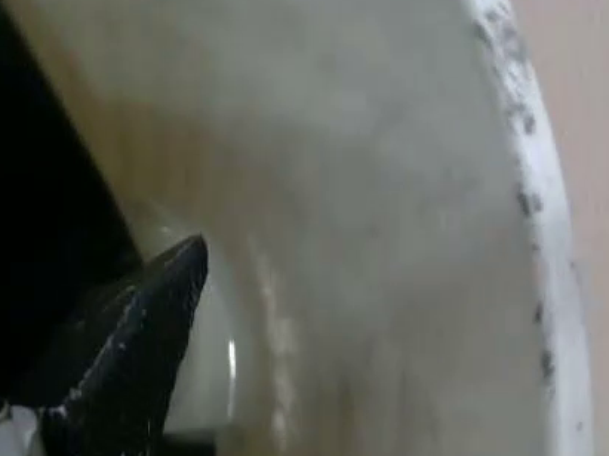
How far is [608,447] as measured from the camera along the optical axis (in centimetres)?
32.5

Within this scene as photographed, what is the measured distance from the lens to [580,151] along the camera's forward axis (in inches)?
12.73

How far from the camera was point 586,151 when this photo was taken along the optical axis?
1.047 feet

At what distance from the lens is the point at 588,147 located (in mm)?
316

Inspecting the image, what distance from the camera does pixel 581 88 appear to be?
0.32m
